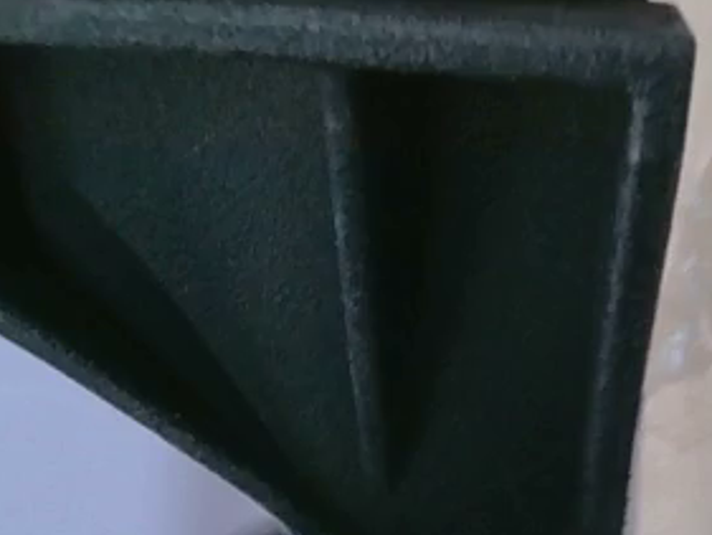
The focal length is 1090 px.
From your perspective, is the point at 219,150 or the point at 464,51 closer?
the point at 464,51

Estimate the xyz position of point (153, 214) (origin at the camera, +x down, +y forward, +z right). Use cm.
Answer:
(-0.4, 9.8, -1.6)

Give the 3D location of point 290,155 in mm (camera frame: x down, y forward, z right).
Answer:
(-9, 92, -5)

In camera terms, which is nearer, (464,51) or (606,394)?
(464,51)

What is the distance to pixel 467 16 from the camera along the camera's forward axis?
0.241ft

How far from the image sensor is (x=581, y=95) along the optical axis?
84 mm

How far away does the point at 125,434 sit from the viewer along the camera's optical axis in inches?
25.57

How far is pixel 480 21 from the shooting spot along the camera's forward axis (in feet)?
0.239

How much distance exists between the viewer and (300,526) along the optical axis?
0.106 metres

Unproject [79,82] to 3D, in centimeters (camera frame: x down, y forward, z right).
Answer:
(-1.4, 9.4, -2.1)

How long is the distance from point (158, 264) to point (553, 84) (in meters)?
0.038

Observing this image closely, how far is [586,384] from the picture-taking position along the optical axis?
0.094m

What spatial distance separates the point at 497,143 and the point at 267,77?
1.9 centimetres

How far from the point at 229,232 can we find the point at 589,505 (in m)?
0.041

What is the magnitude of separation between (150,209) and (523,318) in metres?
0.033

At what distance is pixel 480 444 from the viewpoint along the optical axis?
10.1 centimetres

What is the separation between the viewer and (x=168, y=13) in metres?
0.076

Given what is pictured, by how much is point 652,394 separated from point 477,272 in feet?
1.369

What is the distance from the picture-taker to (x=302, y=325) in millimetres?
99

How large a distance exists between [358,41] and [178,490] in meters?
0.612
